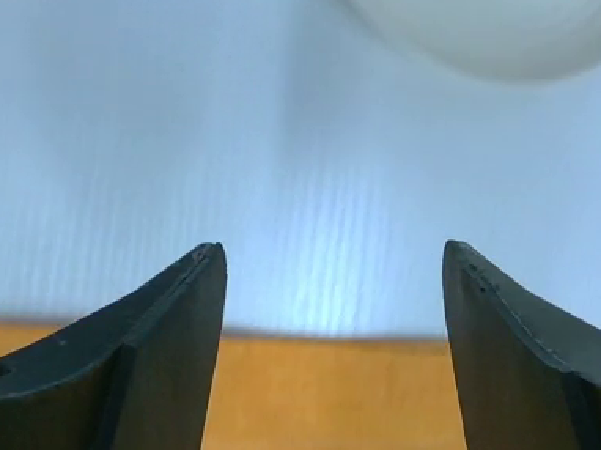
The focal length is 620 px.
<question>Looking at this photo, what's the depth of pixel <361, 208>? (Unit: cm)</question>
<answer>Depth: 26.6 cm.</answer>
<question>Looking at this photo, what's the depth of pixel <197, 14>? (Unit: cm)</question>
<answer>The depth is 23.2 cm.</answer>
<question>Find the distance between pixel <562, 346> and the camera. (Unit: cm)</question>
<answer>About 8.4 cm.</answer>
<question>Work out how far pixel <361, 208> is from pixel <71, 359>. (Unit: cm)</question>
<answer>I'd say 19.3 cm.</answer>
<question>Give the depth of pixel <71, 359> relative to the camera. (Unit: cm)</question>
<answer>I'd estimate 8.3 cm.</answer>
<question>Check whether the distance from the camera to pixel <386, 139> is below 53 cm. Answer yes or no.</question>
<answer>Yes</answer>
